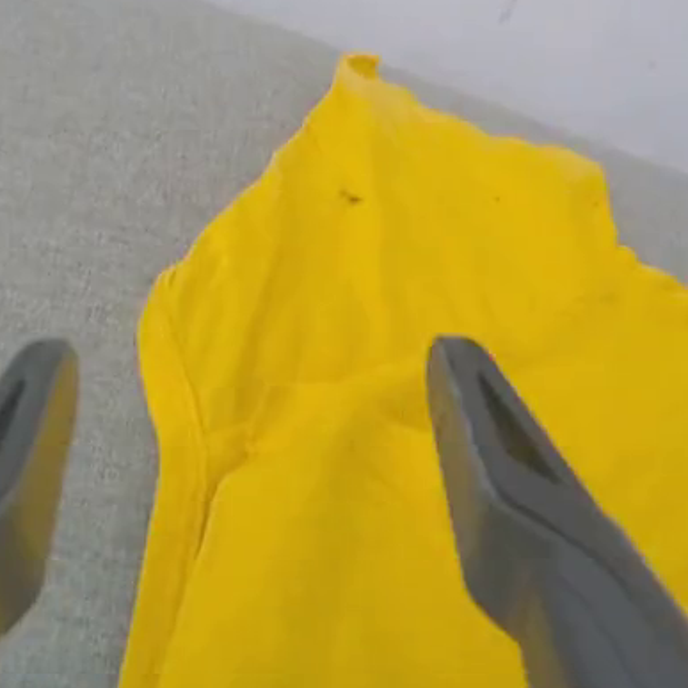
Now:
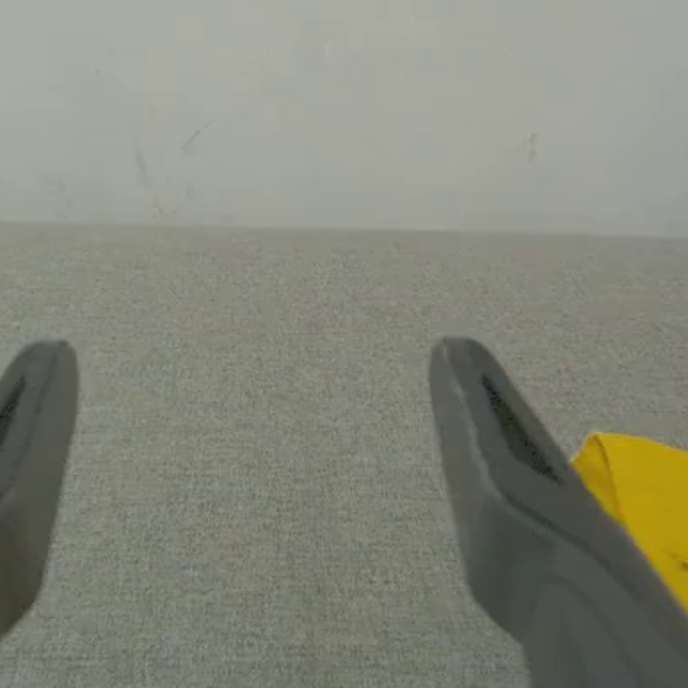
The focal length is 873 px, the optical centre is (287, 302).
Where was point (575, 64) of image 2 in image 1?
out of view
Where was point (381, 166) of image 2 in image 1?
out of view
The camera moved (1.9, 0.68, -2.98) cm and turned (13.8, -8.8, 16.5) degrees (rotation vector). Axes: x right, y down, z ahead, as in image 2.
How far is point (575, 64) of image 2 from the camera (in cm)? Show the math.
Same point in image 1: out of view, so can't triangulate
Depth by eye ~ 56.4 cm
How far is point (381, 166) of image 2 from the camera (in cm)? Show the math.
Same point in image 1: out of view, so can't triangulate
Depth by eye ~ 60.3 cm
